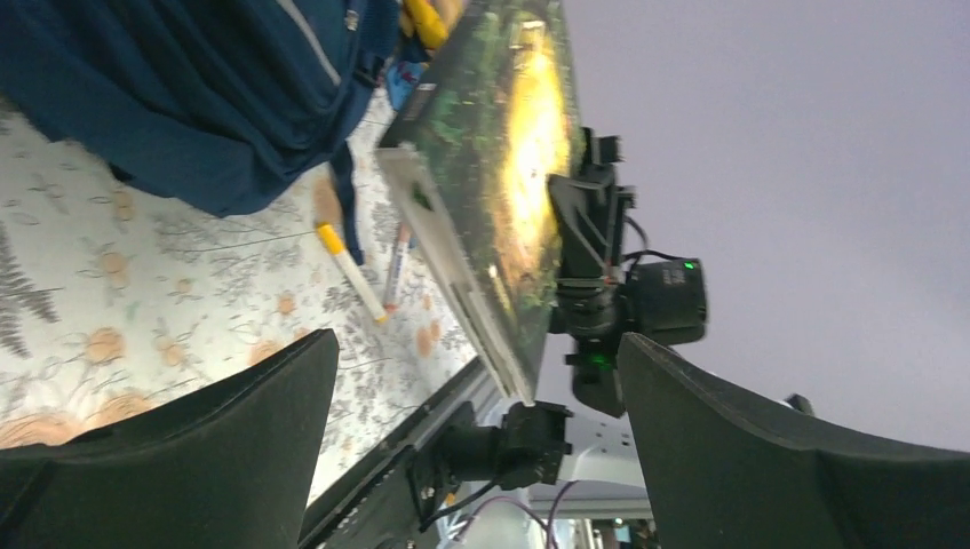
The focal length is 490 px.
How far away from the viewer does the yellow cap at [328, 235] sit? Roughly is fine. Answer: 17 inches.
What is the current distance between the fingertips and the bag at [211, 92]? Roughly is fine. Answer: 8 inches.
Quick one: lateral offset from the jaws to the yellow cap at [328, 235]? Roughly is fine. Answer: Left by 5 inches.
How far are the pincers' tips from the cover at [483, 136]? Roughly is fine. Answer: 3 inches.
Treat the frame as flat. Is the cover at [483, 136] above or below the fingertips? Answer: Above.
